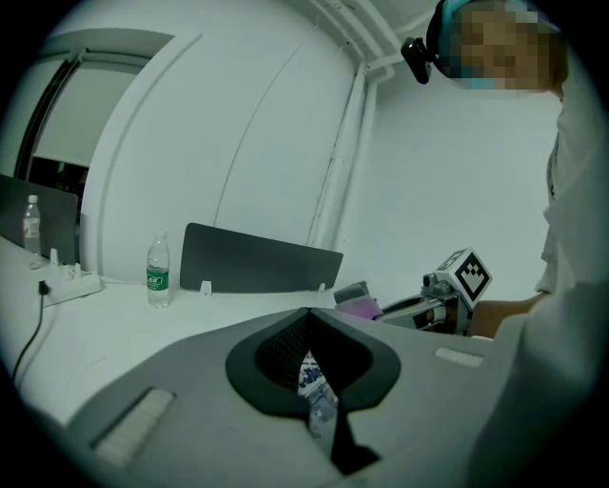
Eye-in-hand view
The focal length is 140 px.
Out of pixel (290, 144) and pixel (316, 217), which is closer in?
pixel (290, 144)

Do you think pixel (373, 307) or pixel (240, 230) is closer to the camera?
pixel (373, 307)

What's the 3D distance pixel (253, 112) to pixel (316, 217)? No need to be exact. Don't use digits.
sixty-two centimetres

Can you tell how far pixel (246, 310) is from the camera? No need to be exact. Don't use digits.
forty-six centimetres

What is the depth value of pixel (253, 112)? No need to be exact. Don't use digits.
fifty centimetres

